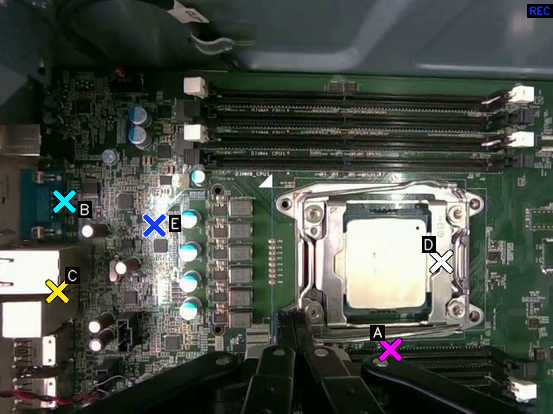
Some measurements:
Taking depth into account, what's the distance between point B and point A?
17.3 centimeters

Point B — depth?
15.9 centimeters

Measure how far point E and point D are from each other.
13.9 centimeters

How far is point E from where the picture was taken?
16.3 centimeters

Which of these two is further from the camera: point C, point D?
point D

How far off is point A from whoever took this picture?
16.9 centimeters

